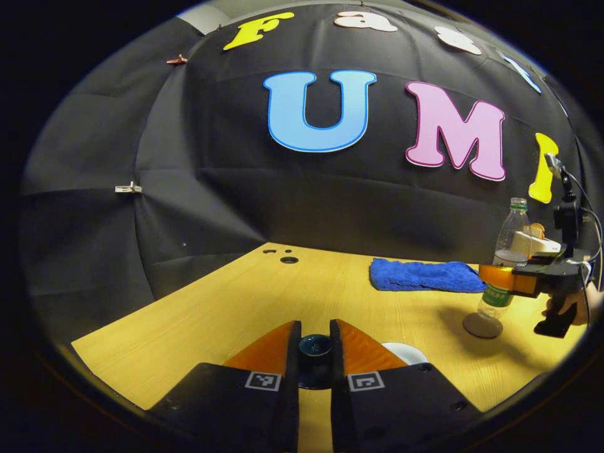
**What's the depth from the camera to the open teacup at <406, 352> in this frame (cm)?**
17.5 cm.

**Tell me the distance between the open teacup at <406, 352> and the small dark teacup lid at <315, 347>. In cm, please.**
That's roughly 16.0 cm.

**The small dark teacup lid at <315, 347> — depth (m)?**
I'd estimate 0.107 m.

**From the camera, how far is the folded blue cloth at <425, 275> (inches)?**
17.9 in from the camera.

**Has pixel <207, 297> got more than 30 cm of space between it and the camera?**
Yes

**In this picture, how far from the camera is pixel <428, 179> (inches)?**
19.3 in, roughly.

